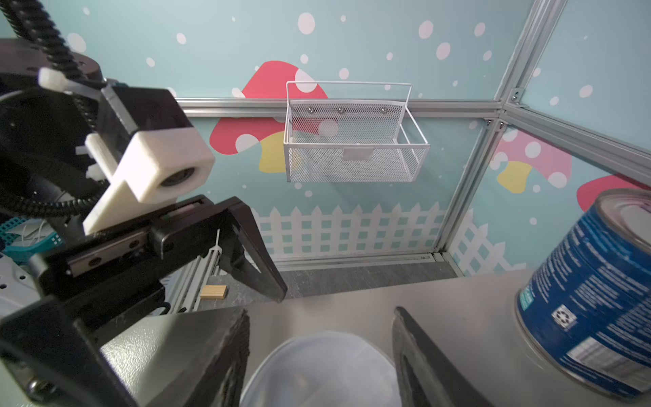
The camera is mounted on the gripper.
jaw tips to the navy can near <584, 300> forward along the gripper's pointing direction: 4.1 centimeters
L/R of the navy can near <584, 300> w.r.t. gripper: right
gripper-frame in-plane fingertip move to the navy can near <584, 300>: right: 17.5 centimeters, down: 3.8 centimeters
